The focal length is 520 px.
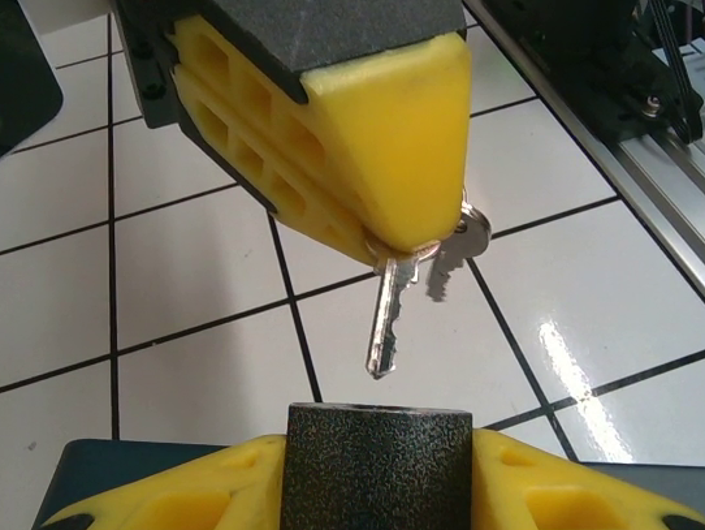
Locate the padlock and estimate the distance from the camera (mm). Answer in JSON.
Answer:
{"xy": [375, 499], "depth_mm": 83}

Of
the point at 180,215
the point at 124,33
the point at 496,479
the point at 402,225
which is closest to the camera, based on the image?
the point at 496,479

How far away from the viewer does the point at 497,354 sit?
0.825 ft

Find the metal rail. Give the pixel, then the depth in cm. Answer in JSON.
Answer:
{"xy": [680, 180], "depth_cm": 29.8}

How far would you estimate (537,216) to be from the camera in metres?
0.296

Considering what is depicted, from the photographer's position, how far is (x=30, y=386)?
273mm

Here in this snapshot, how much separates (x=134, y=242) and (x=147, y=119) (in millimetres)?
191

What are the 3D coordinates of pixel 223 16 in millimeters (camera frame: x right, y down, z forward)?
(-21, -41, 86)

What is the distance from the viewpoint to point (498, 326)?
0.854 feet

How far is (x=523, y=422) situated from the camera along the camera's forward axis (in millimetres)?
231

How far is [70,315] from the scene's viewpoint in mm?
297

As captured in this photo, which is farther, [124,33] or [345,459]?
[124,33]

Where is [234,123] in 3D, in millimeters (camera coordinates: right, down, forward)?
(-25, -30, 109)

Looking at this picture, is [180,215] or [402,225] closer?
[402,225]

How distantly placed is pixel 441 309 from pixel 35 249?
0.258 metres

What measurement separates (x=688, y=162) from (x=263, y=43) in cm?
31.2

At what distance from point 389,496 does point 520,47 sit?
387 mm

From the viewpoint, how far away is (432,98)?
93 millimetres

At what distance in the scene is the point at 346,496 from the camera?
83mm

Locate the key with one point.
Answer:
(388, 317)
